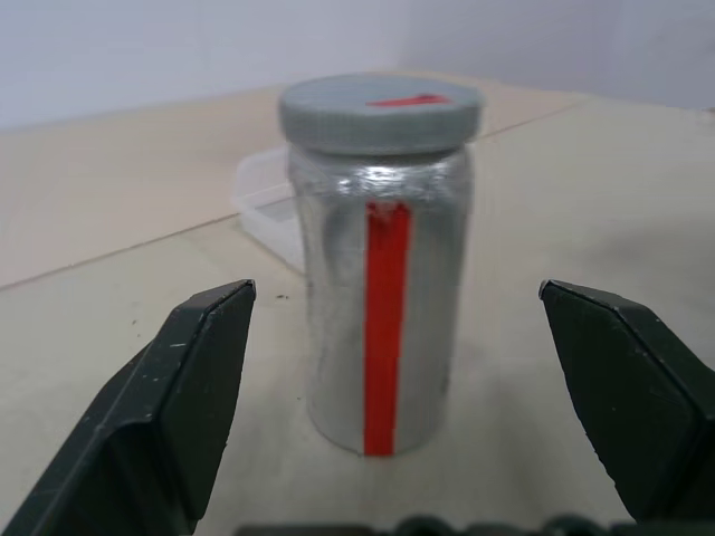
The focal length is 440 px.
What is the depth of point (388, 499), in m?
0.133
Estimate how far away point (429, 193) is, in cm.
9.7
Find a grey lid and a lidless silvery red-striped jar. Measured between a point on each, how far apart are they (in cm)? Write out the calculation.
Grey lid: pixel (351, 114), depth ≈ 8.9 cm
Lidless silvery red-striped jar: pixel (381, 173), depth ≈ 9.4 cm
Gap across the image ≈ 1.3 cm
Depth gap = 9.4 − 8.9 = 0.5 cm
Distance = √(gap across the image² + depth gap²) = √(1.3² + 0.5²) = 1.4 cm
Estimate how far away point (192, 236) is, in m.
0.277
